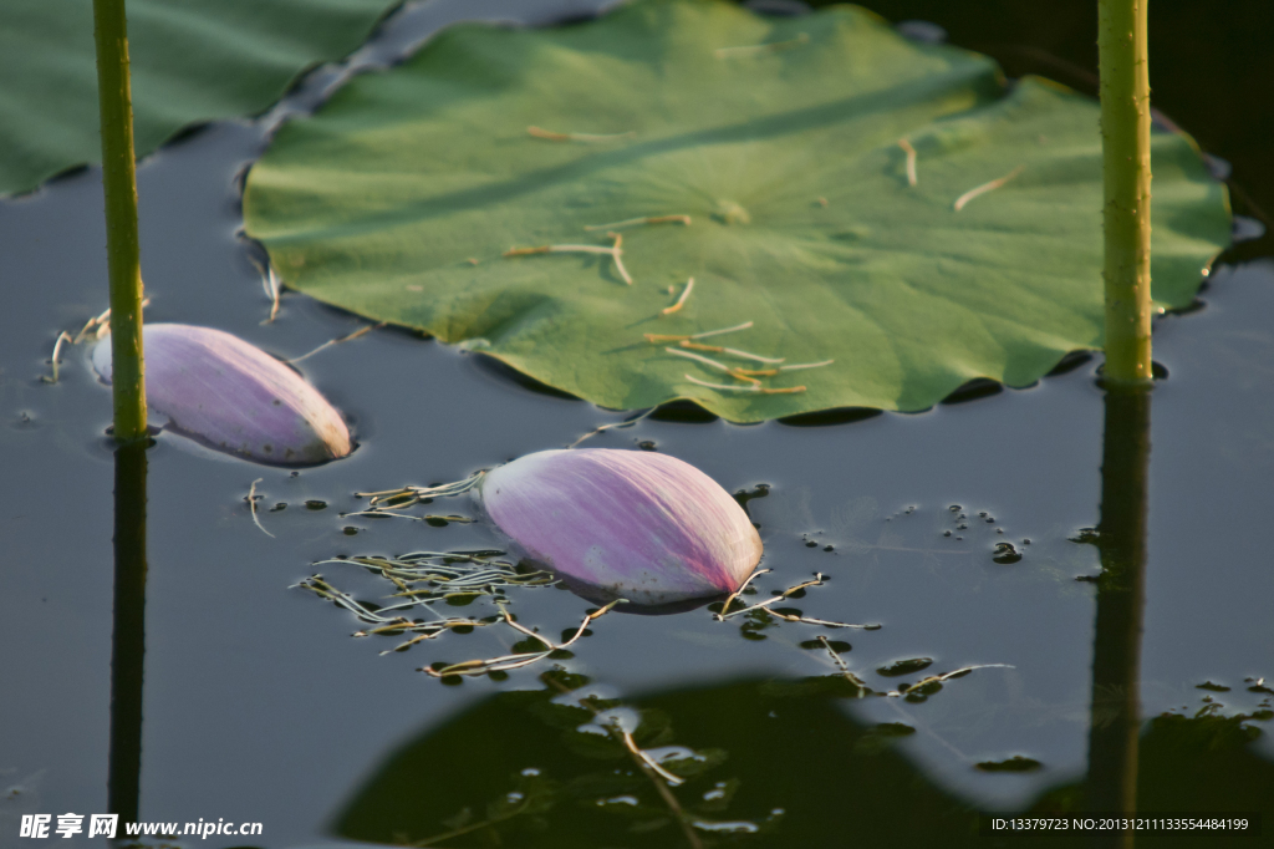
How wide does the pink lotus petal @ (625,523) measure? 4.7 centimetres
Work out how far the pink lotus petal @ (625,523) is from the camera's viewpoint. 54.4 centimetres
